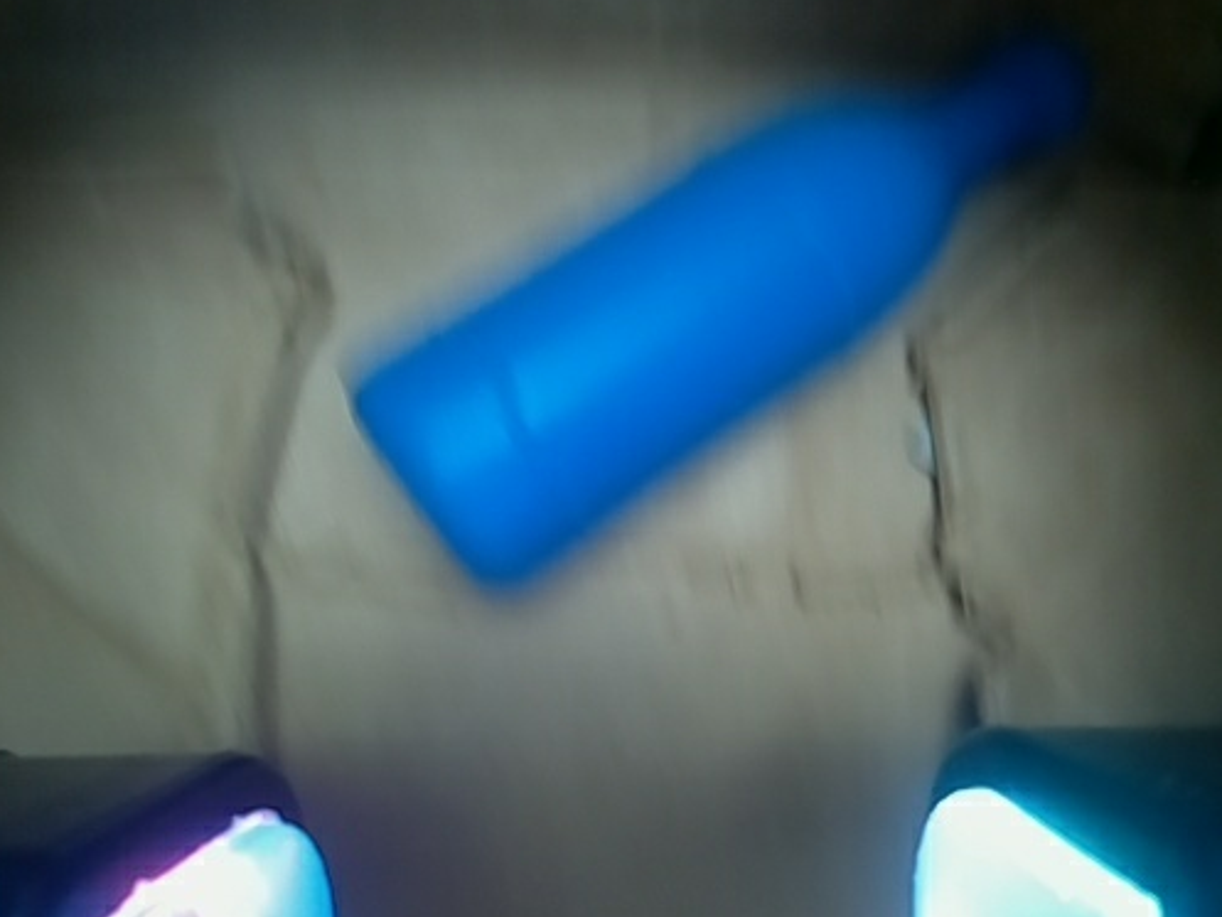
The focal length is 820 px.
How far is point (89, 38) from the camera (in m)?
0.106
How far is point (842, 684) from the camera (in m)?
0.127
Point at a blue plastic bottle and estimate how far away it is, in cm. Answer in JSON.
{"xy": [534, 414], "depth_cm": 9.4}
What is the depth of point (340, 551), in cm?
11.6
